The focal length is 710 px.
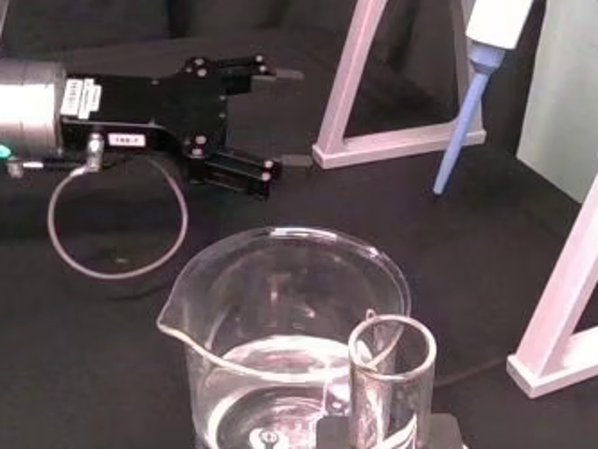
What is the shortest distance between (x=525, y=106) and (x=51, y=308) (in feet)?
2.377

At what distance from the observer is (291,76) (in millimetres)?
478

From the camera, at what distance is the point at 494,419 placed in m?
0.390

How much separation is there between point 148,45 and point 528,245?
0.530 metres

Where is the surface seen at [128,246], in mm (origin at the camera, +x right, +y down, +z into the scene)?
(-120, 16, 508)

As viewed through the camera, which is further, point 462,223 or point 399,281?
point 462,223

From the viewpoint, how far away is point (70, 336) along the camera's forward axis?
434 millimetres

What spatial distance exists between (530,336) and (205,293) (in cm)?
19.9

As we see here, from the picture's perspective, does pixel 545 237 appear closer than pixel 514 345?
No

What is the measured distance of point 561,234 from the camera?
0.536m

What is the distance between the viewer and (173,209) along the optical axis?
54.8cm

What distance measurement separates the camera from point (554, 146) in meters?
0.997

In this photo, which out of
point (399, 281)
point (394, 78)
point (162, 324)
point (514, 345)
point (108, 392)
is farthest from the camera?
point (394, 78)

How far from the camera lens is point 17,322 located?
17.43 inches

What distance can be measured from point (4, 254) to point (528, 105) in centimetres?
78.4

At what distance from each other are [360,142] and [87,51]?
38.2 cm

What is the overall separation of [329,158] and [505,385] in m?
0.267

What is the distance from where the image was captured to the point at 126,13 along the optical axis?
832 mm

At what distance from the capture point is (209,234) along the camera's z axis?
525 millimetres

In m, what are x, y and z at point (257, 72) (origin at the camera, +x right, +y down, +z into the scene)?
(-0.027, -0.101, 0.474)

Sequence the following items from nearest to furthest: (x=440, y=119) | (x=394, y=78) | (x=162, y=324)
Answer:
(x=162, y=324), (x=440, y=119), (x=394, y=78)

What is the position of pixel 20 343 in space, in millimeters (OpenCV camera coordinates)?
(-165, 71, 428)

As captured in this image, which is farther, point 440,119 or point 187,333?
point 440,119
